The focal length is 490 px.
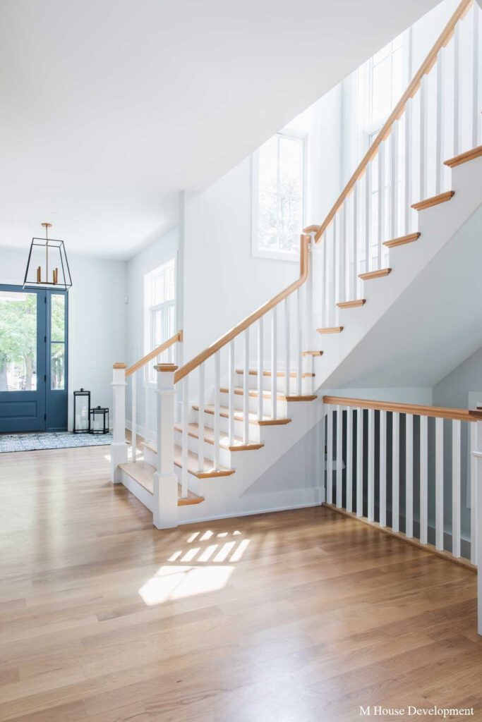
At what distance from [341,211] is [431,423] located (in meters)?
2.20

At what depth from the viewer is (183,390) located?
330 centimetres

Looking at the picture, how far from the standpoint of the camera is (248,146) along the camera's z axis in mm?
3812

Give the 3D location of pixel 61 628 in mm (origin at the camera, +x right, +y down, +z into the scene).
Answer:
(-772, 1149, 2096)

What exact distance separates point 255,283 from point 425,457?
110 inches

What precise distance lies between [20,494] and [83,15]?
351cm

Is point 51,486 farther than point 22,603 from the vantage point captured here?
Yes

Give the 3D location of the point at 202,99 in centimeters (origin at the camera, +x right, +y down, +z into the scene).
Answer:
(-25, -168, 312)

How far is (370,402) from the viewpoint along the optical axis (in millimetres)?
3334

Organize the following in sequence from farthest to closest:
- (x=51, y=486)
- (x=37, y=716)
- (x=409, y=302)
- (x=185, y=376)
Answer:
1. (x=51, y=486)
2. (x=185, y=376)
3. (x=409, y=302)
4. (x=37, y=716)

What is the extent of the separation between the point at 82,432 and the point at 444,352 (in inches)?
219

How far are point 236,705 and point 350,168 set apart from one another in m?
5.32

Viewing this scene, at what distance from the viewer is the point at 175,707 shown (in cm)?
160

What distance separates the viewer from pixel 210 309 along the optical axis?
16.3ft

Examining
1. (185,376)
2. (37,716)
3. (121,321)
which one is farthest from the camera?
(121,321)

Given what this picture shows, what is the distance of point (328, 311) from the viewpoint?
3.58 meters

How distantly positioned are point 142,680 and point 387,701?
0.85 m

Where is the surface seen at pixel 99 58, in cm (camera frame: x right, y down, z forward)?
(-79, -169, 272)

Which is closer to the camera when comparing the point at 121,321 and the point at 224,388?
the point at 224,388

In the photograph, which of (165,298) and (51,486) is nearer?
(51,486)

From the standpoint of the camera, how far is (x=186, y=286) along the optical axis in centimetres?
483

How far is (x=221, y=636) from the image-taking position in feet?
6.65

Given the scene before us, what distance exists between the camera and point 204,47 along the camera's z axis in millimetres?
2625
